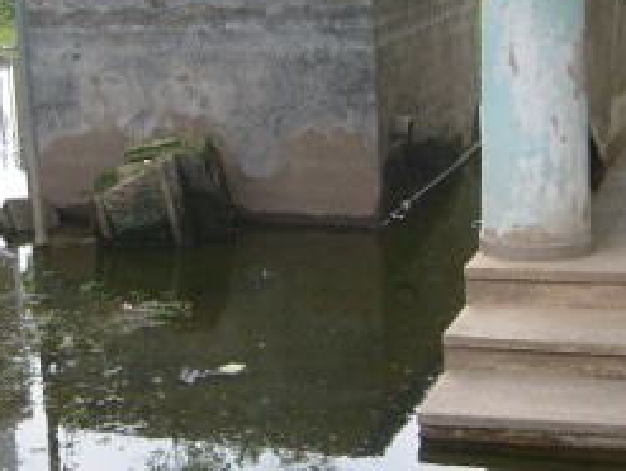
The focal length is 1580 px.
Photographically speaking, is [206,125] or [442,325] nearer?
[442,325]

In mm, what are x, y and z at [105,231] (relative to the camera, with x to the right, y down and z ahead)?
(-1287, -23, 9732)

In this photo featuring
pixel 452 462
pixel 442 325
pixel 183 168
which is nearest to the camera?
pixel 452 462

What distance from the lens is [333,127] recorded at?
32.7 feet

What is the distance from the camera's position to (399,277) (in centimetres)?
892

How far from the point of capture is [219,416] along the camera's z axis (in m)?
6.77

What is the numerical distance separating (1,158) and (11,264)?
11.4 ft

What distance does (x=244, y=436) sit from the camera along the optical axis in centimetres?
653

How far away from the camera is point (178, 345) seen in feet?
25.4

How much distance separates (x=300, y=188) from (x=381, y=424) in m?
3.68

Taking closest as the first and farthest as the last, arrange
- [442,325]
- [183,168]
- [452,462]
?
[452,462] → [442,325] → [183,168]

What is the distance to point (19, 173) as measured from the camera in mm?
12224

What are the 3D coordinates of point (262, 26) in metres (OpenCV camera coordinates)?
(-0.32, -1.32, 9.97)

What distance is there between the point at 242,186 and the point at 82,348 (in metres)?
2.69

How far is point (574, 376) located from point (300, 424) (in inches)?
45.8

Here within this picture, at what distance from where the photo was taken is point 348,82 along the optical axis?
9.88 meters

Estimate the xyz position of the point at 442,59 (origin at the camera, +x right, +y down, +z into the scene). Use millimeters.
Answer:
(944, -1292, 11626)

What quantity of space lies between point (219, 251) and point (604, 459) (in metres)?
4.11

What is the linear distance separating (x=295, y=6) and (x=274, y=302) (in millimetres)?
2297

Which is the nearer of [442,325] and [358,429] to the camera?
[358,429]

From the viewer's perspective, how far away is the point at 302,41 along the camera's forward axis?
9929 millimetres

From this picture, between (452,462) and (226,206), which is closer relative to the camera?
(452,462)

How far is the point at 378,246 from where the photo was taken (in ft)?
31.6
